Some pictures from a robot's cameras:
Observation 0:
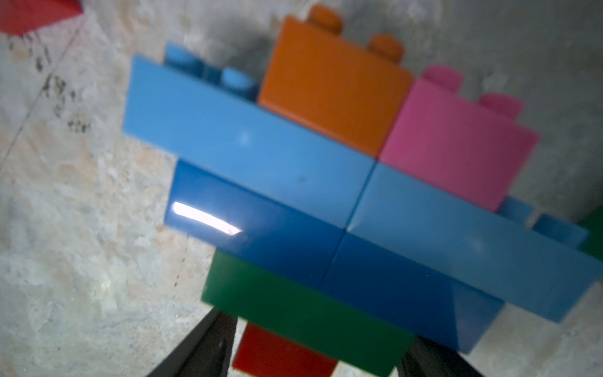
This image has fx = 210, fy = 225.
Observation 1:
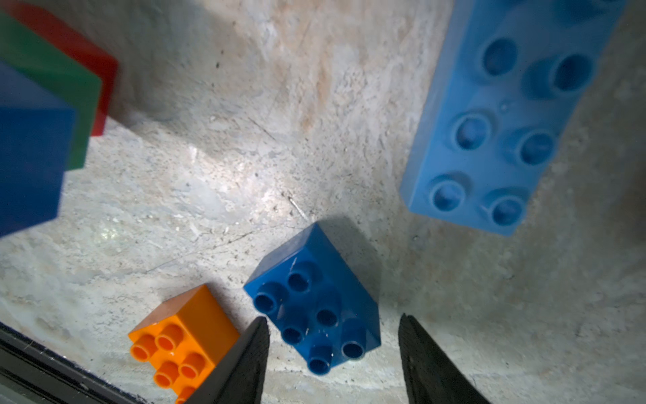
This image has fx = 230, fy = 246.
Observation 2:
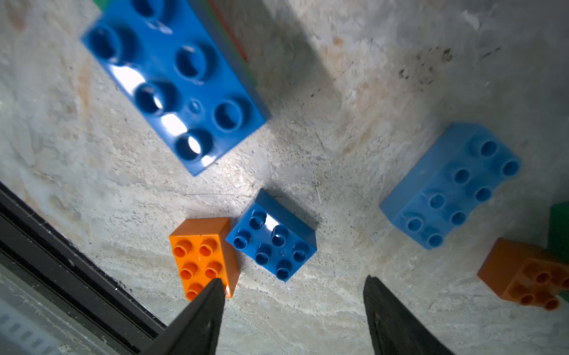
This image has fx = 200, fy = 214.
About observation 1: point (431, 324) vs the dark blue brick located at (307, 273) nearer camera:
The dark blue brick located at (307, 273).
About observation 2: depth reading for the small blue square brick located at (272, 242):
12cm.
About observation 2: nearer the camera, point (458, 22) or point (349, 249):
Point (458, 22).
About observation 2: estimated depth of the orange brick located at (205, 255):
12cm.
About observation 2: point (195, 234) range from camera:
12cm.
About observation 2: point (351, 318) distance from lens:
17cm.
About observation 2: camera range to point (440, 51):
11cm.
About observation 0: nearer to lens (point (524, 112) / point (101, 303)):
Point (524, 112).
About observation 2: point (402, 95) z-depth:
11cm.
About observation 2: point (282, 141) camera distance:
12cm.
